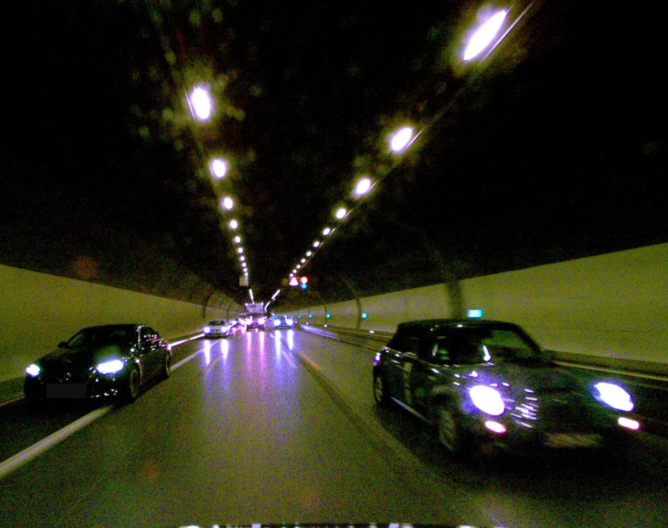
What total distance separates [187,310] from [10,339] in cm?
2696

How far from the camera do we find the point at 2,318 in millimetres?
9186

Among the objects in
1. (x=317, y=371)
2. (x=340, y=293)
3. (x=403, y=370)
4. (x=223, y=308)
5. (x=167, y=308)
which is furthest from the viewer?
(x=223, y=308)

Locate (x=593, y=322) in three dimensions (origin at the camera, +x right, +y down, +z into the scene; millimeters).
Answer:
(7523, 1884, 13851)

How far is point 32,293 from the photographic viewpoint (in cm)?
1051

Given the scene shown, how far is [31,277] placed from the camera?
10436mm

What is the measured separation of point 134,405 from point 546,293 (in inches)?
561

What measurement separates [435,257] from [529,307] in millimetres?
6393

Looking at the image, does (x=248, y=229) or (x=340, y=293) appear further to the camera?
(x=340, y=293)

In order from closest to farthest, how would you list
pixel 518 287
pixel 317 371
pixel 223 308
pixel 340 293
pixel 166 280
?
pixel 317 371 < pixel 518 287 < pixel 166 280 < pixel 340 293 < pixel 223 308

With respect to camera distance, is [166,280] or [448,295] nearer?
[448,295]

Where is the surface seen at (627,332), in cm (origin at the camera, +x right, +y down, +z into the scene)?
(771, 197, 1265)

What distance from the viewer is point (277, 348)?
19813 mm

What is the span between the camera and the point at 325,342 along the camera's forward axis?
77.6ft

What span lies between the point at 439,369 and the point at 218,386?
5467 mm

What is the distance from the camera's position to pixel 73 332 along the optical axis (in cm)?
1293

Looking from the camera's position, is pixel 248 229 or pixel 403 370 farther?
pixel 248 229

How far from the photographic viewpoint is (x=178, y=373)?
11.2m

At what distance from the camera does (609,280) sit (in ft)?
43.8

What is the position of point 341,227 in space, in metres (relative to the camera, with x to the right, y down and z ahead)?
(0.12, -2.30, 27.80)

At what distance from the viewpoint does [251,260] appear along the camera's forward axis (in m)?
45.6

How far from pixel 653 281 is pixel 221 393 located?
11212 millimetres

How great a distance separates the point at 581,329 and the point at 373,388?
9956 millimetres
